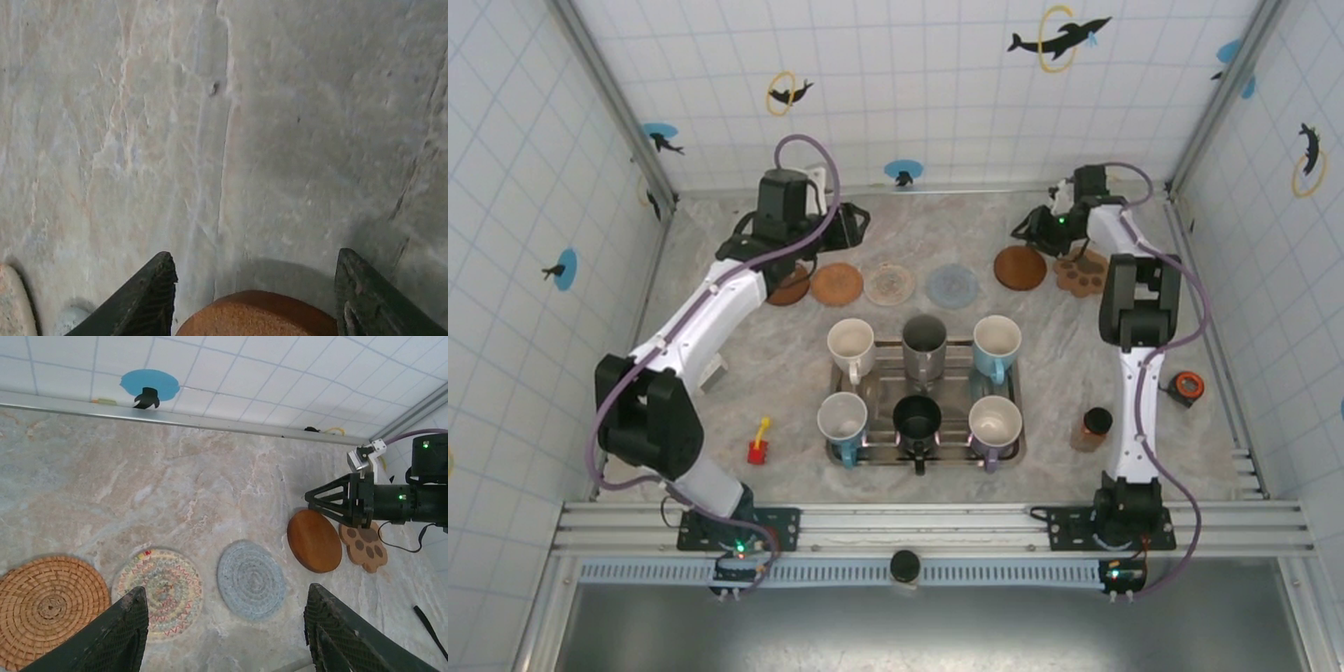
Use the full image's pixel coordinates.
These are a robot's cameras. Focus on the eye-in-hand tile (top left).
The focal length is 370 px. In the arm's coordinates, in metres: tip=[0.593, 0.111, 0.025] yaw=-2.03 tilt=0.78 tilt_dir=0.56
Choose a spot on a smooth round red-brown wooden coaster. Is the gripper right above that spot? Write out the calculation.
Smooth round red-brown wooden coaster: at (254, 328)
Going straight down, the gripper lands at: (292, 250)
Error right in the picture: about -0.006 m
Error up in the picture: about -0.021 m
Picture right, in the arm's axes = (cos(yaw), sin(yaw)) = (cos(-2.03), sin(-2.03)) = (-0.443, -0.896)
Picture up, in the arm's axes = (-sin(yaw), cos(yaw)) = (0.896, -0.443)
Move = error right * picture right + error up * picture up = -0.006 * (-0.443, -0.896) + (-0.021) * (0.896, -0.443) = (-0.016, 0.015) m
Goal = tip + move = (0.593, 0.111) + (-0.016, 0.015) = (0.577, 0.126) m
Distance to move = sqrt((-0.016)^2 + 0.015^2) = 0.022 m
Lined up (within 0.02 m)? 0.022 >= 0.02, so no
